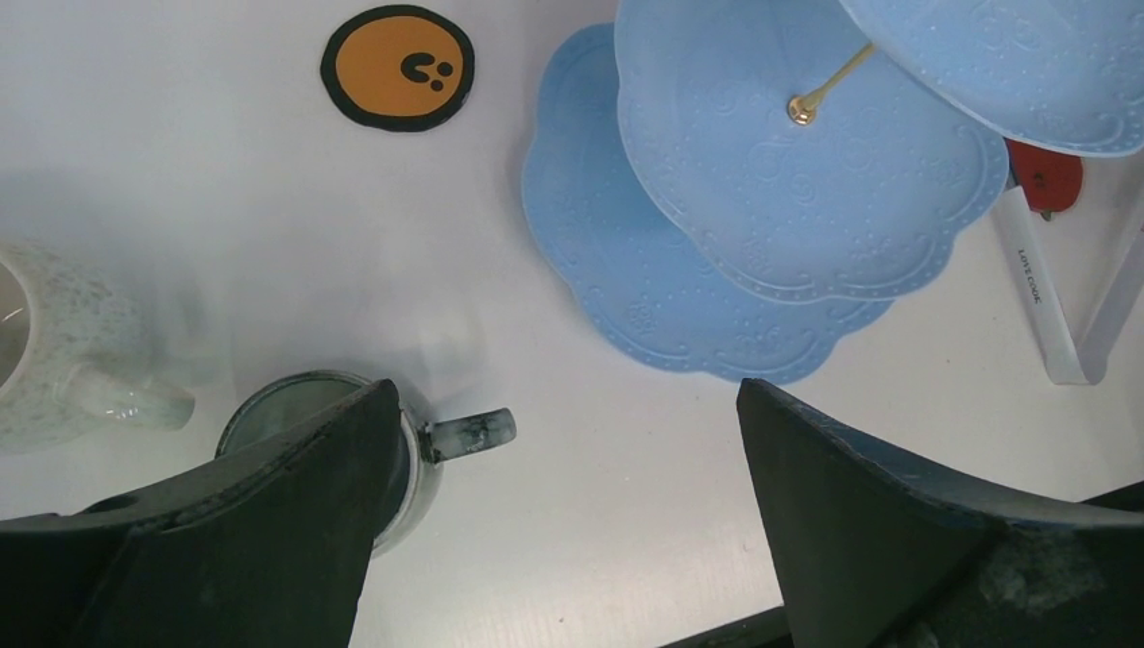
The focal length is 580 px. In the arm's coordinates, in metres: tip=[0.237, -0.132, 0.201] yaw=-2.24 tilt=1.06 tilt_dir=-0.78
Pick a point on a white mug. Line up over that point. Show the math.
White mug: pixel (81, 385)
Where the gripper would land: (506, 412)
Offset right in the image: about -0.176 m
Offset up in the image: about 0.008 m
Image right, in the arm's axes = (cos(yaw), sin(yaw)) = (cos(-2.24), sin(-2.24)) = (-0.620, -0.784)
Image up, in the arm's axes = (-sin(yaw), cos(yaw)) = (0.784, -0.620)
Move = offset right * image right + offset up * image up = -0.176 * (-0.620, -0.784) + 0.008 * (0.784, -0.620) = (0.115, 0.133) m
Goal = tip + move = (0.237, -0.132) + (0.115, 0.133) = (0.352, 0.001) m
Length of the move = sqrt(0.115^2 + 0.133^2) = 0.176 m
Already lined up (within 0.02 m)? 0.176 >= 0.02, so no
